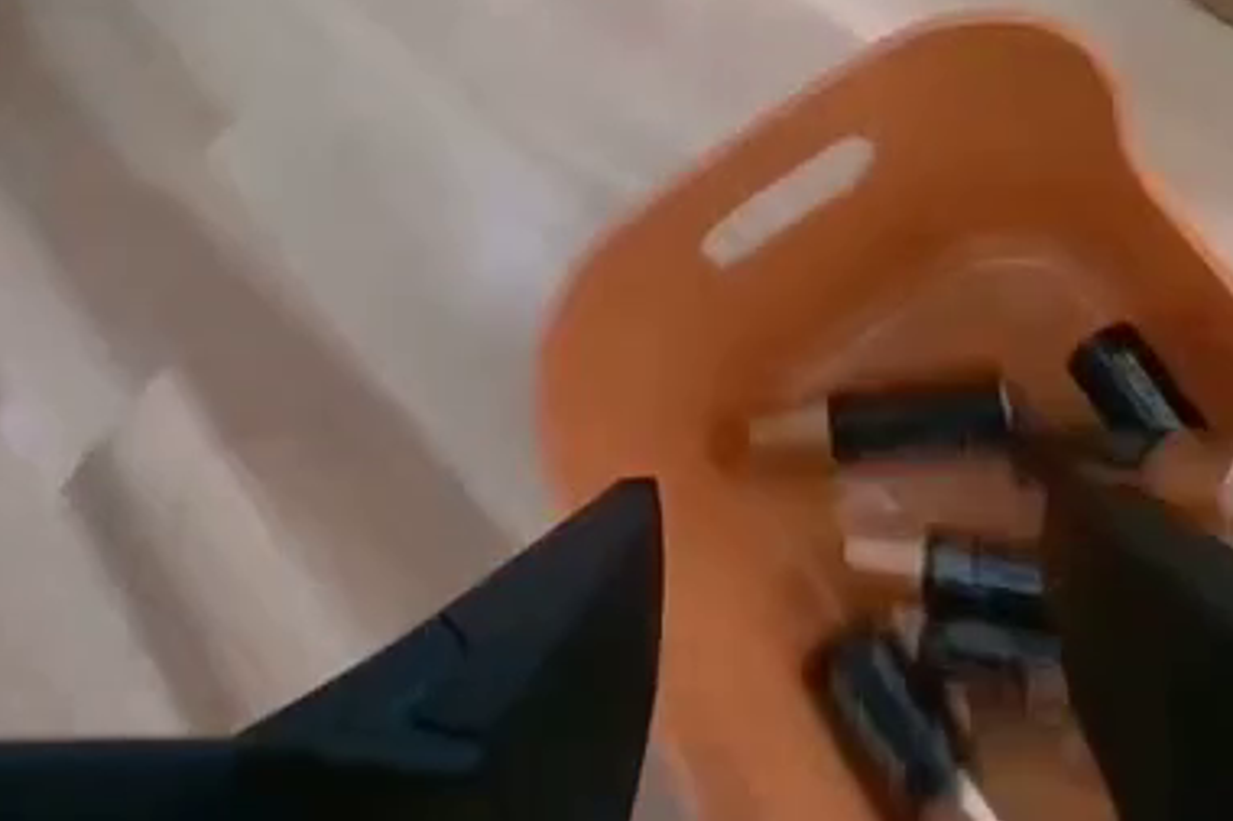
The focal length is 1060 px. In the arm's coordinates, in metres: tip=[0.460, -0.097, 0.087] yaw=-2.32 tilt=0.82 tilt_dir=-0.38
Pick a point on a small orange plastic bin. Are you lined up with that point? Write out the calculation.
Small orange plastic bin: pixel (1013, 566)
Going straight down, the gripper lands at: (988, 619)
Offset right in the picture ≈ 0.005 m
Offset up in the picture ≈ 0.008 m
Picture right, in the arm's axes = (cos(yaw), sin(yaw)) = (cos(-2.32), sin(-2.32)) = (-0.681, -0.732)
Picture up, in the arm's axes = (-sin(yaw), cos(yaw)) = (0.732, -0.681)
Move = offset right · picture right + offset up · picture up = 0.005 · (-0.681, -0.732) + 0.008 · (0.732, -0.681) = (0.002, -0.009) m
New position = tip + move = (0.460, -0.097) + (0.002, -0.009) = (0.462, -0.106) m
Distance to move = √(0.002² + (-0.009)²) = 0.009 m
Lined up (within 0.02 m)? 0.009 < 0.02, so yes
